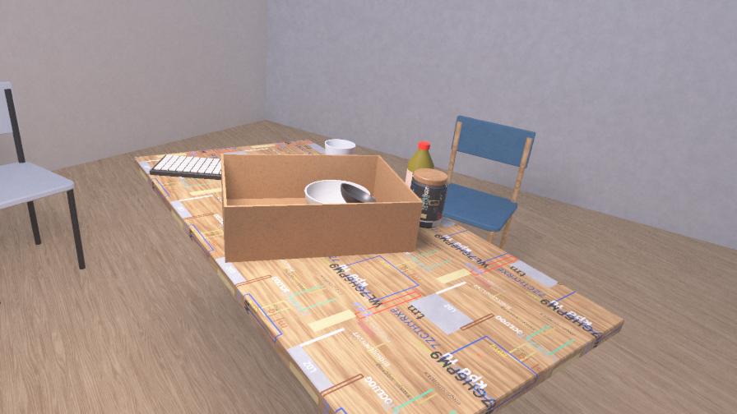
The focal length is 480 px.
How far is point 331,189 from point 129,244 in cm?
190.2

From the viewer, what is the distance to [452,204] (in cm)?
245.1

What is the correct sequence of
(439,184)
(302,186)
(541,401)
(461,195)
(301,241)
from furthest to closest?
(461,195)
(541,401)
(302,186)
(439,184)
(301,241)

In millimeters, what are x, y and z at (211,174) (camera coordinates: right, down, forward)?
(-424, -88, 1289)

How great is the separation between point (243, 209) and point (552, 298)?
24.56 inches

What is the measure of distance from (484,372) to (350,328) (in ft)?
0.73

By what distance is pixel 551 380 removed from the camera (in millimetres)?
2016

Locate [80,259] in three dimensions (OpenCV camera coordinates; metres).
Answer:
(-1.420, 0.257, 2.347)

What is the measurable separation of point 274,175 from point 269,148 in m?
0.42

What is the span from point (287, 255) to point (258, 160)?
1.025 ft

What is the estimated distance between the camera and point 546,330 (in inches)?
33.14

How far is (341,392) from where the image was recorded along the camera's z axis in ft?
2.17

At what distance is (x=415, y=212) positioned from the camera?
1.01 metres

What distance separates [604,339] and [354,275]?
47.8 cm

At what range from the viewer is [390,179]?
3.840 feet

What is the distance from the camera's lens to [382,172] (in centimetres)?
122.1

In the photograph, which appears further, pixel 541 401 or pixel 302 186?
pixel 541 401

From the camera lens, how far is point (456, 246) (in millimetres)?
1096

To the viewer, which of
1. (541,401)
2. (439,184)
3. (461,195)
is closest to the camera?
(439,184)

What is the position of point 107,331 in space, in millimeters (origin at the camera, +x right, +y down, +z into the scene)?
(-1093, 522, 1995)

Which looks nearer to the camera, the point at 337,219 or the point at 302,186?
the point at 337,219

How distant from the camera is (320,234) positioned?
3.157 ft
